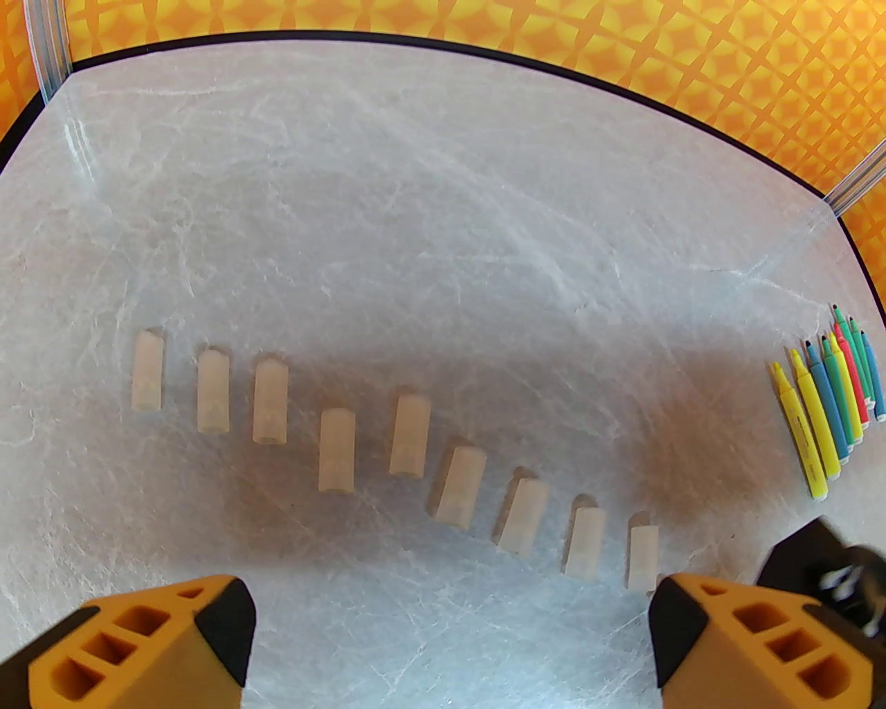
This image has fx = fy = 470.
1. Viewing the camera frame correctly, on which side of the gripper is the yellow pen at (789, 397), right or left?
right
2. If the camera pans right, will the blue pen at (817, 368) drift toward the middle of the frame?
yes
3. If the gripper shifted slightly right, as seen from its camera, would its distance to the blue pen at (817, 368) become smaller or larger?
smaller
